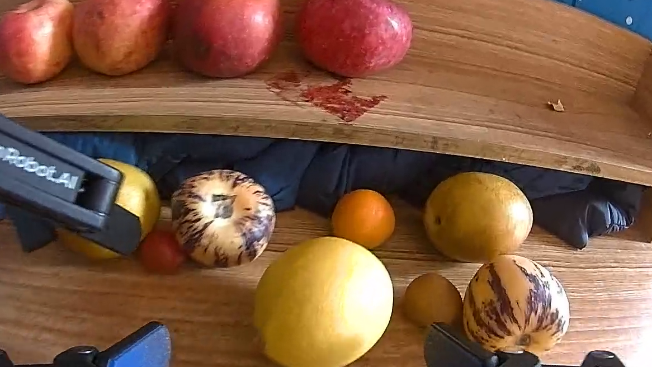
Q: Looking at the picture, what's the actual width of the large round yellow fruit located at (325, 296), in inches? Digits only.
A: 2.3
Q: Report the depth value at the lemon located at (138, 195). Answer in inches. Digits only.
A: 7.8
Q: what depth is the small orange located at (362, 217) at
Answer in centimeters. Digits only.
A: 22.3
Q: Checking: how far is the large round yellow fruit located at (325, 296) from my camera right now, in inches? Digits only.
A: 6.2
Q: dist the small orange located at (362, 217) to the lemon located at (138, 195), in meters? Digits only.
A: 0.117
